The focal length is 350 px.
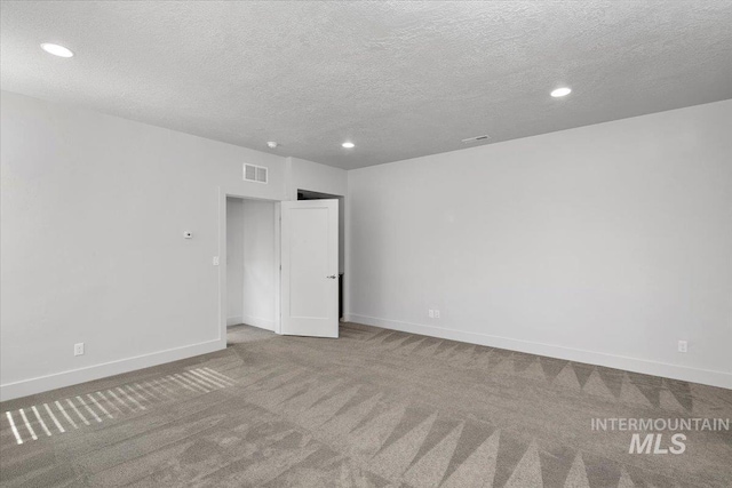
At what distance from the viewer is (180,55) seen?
2582 mm

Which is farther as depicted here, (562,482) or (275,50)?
(275,50)

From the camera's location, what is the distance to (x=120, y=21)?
2.18 meters

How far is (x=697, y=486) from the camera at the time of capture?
6.80 ft

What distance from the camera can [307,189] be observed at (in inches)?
233

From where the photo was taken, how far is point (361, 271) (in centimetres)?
646

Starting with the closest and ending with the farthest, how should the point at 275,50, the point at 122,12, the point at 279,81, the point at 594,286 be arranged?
the point at 122,12
the point at 275,50
the point at 279,81
the point at 594,286

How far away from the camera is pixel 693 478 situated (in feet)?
7.04

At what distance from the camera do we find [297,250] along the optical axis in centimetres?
563

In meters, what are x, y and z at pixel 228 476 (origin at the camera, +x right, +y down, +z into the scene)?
(-0.85, 1.43, 2.16)

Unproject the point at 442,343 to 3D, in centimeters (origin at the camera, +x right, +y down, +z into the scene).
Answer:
(111, 145, 513)

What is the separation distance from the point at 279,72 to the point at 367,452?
2943 mm

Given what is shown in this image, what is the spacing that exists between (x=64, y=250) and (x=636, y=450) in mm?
5215

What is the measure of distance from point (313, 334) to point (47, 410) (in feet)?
10.3

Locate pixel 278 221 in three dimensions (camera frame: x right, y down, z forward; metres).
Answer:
(-1.42, -0.37, 5.68)

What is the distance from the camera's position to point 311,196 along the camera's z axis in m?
7.02

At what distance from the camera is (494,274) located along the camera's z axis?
496cm

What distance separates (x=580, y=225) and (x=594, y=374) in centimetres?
171

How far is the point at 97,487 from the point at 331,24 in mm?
3143

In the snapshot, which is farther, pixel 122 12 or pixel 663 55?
pixel 663 55

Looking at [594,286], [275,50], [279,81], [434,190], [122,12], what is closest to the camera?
[122,12]

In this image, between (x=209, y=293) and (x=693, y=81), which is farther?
(x=209, y=293)

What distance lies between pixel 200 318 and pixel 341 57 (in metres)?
3.66
